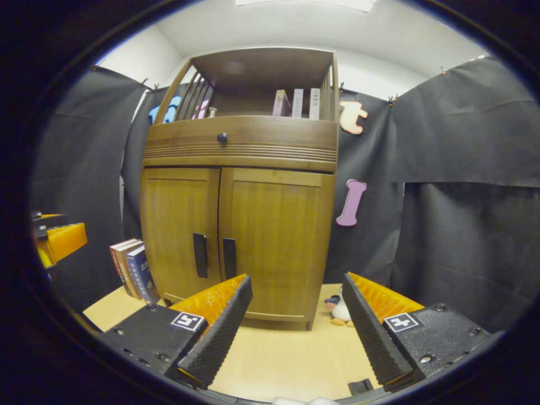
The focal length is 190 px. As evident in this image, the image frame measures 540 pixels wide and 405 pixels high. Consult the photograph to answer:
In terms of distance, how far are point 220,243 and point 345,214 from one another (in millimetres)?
1000

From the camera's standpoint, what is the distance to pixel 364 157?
4.035 ft

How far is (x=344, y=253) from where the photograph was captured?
48.88 inches

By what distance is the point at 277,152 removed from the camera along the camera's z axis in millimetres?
459

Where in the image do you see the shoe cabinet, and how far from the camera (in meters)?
(237, 225), 0.498 meters

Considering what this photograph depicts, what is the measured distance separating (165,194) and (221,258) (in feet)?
0.93

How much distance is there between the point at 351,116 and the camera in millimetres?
1194

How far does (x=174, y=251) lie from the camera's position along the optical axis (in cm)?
53.3

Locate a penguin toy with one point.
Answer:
[339,310]

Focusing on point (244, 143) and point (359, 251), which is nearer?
point (244, 143)

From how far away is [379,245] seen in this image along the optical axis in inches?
49.32

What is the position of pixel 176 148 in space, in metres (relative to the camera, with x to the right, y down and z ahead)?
(-0.277, -0.186, 0.478)

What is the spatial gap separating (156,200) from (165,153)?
0.17 m

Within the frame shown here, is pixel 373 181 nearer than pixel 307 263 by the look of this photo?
No

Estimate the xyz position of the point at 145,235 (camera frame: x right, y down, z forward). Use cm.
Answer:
(-44.4, 11.5, 53.2)

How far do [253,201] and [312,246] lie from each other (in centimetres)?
21.2

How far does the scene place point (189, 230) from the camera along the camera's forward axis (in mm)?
517

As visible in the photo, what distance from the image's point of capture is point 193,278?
53.9 centimetres
